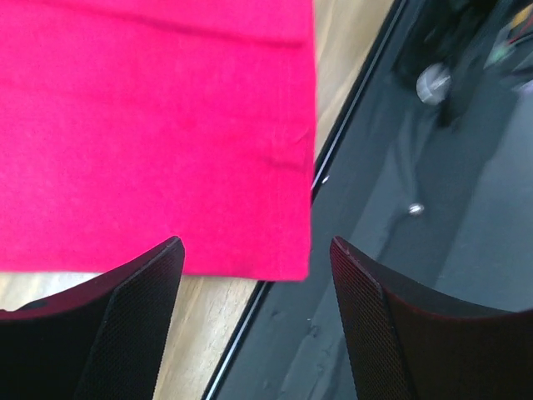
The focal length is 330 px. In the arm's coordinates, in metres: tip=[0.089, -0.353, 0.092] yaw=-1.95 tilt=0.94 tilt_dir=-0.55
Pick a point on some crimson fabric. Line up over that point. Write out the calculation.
Crimson fabric: at (158, 118)
Spot straight below the gripper: (235, 236)
Error right in the image ≈ -0.050 m
Error up in the image ≈ 0.076 m
Image right, in the arm's axes = (cos(yaw), sin(yaw)) = (cos(-1.95), sin(-1.95)) = (-0.370, -0.929)
Image up, in the arm's axes = (-sin(yaw), cos(yaw)) = (0.929, -0.370)
Move = error right × image right + error up × image up = -0.050 × (-0.370, -0.929) + 0.076 × (0.929, -0.370) = (0.089, 0.018) m
Target = tip + move = (0.089, -0.353) + (0.089, 0.018) = (0.178, -0.335) m
Length of the move = √(0.089² + 0.018²) = 0.091 m
Lined up before the move (within 0.02 m)? 0.091 ≥ 0.02, so no
